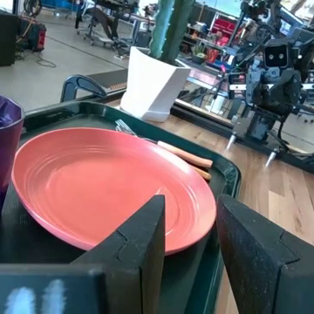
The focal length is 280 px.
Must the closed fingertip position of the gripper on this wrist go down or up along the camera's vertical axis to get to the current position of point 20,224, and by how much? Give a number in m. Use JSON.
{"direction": "down", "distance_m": 0.048}

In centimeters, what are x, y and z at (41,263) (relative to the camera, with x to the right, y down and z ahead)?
(-10.4, 9.6, 25.7)

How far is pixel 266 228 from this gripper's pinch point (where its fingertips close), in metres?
0.037

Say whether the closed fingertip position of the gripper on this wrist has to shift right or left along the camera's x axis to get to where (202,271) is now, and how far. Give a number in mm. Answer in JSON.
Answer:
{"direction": "right", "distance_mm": 34}

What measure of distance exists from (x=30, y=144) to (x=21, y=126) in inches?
4.76

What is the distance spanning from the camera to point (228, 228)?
8.9 centimetres

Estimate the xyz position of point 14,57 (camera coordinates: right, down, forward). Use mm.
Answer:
(-1745, -1225, 3522)

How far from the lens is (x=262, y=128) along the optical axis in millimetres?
707

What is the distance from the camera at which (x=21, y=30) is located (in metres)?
3.835

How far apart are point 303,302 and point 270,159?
68.2 cm

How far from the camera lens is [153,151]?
45.6 centimetres

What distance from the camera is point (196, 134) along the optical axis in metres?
0.699

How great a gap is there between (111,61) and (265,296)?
537.2 centimetres

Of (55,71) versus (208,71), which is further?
(55,71)

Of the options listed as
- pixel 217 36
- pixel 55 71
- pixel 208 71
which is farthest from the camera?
pixel 217 36

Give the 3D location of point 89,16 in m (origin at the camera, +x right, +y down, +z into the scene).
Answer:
(-1.354, -2.834, 5.732)

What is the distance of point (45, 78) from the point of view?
3.426 meters

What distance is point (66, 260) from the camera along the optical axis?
267 mm

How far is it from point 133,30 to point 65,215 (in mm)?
5828

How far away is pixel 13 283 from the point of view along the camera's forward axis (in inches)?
1.45

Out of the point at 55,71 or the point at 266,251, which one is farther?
the point at 55,71

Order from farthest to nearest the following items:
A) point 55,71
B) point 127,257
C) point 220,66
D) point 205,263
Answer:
point 55,71 → point 220,66 → point 205,263 → point 127,257

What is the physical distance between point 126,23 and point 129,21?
308 millimetres

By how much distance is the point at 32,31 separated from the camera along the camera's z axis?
12.956 ft

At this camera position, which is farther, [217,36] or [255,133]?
[217,36]

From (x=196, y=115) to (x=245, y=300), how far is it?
2.345 feet

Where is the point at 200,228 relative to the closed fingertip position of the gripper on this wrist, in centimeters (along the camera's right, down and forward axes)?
(3.6, 6.2, 20.9)
